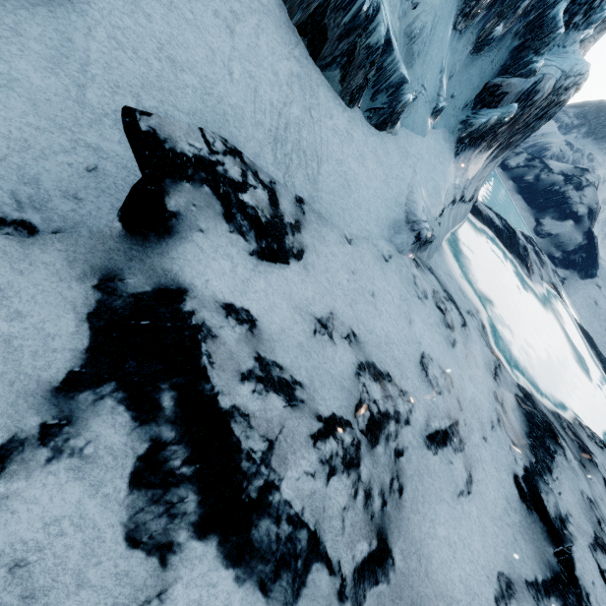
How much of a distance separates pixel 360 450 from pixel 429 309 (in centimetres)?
449

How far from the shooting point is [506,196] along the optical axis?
105ft

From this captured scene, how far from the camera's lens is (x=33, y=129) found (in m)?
2.97

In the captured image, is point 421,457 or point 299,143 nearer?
point 421,457

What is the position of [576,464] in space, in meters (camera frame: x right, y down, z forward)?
(7.73, 4.56, 8.85)

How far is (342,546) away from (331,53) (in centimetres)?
761

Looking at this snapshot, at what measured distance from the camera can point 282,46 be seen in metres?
5.42

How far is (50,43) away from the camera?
312cm

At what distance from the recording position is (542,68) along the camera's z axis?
10406mm

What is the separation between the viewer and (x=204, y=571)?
2.48m

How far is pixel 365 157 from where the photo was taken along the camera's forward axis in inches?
279

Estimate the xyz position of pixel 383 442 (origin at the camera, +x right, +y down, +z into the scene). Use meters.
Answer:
(1.12, 1.93, 4.37)

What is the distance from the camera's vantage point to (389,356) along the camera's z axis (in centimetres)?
558

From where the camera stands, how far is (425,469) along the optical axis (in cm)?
500

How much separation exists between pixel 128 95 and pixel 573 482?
39.9ft

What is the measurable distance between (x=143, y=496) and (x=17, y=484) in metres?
0.80

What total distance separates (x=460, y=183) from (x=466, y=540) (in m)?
11.3

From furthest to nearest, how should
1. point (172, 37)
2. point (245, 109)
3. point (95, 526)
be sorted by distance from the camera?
point (245, 109) → point (172, 37) → point (95, 526)

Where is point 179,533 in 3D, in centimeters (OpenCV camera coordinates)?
(-96, 180, 248)

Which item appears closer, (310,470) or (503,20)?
(310,470)

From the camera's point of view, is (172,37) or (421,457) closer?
(172,37)

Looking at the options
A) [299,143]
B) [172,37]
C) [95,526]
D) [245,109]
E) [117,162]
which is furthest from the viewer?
[299,143]

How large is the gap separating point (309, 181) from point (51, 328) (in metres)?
4.54
